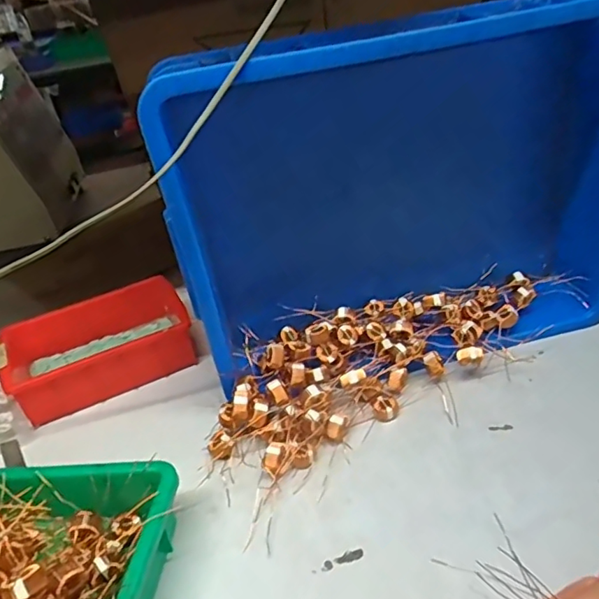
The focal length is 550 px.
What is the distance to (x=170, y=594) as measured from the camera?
0.41 meters

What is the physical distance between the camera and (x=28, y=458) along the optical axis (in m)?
0.58

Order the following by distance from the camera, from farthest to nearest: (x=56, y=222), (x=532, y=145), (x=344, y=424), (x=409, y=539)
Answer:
(x=56, y=222) > (x=532, y=145) > (x=344, y=424) > (x=409, y=539)

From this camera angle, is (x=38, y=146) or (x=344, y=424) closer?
(x=344, y=424)

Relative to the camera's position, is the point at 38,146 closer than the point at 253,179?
No

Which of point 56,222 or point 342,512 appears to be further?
point 56,222

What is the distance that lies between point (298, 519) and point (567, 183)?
16.98 inches

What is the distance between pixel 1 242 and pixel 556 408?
2.797ft

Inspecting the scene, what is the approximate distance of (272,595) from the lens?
399mm

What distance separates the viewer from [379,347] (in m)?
0.56

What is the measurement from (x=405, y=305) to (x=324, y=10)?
1.808 ft

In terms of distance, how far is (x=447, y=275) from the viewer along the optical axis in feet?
2.01

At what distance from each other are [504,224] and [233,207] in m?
0.30

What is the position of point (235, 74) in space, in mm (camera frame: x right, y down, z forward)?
(-45, -161, 401)

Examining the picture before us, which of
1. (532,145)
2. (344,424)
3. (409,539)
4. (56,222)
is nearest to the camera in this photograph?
(409,539)

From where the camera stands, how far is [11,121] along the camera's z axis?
906 millimetres

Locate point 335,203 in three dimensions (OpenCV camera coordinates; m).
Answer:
(0.038, -0.100, 0.574)

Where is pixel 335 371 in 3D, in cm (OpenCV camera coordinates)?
(3.8, 7.5, 56.5)

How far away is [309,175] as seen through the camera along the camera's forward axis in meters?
0.56

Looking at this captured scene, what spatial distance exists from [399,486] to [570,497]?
140 mm

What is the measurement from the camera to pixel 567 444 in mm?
478

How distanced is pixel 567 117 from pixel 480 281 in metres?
0.18

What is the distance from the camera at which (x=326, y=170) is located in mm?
559
